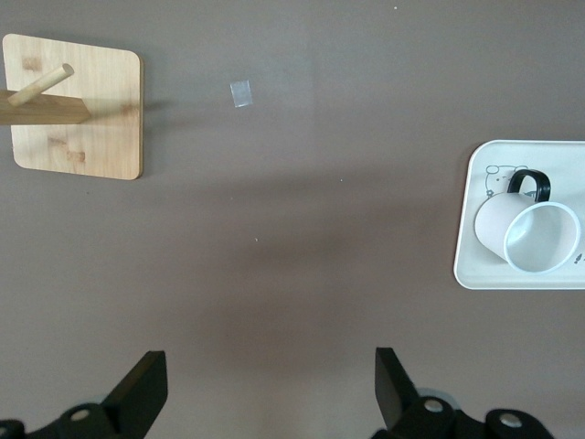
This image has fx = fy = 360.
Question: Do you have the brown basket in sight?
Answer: Nope

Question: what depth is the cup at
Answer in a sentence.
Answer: Along the camera's viewing axis, the cup is 51.0 centimeters out.

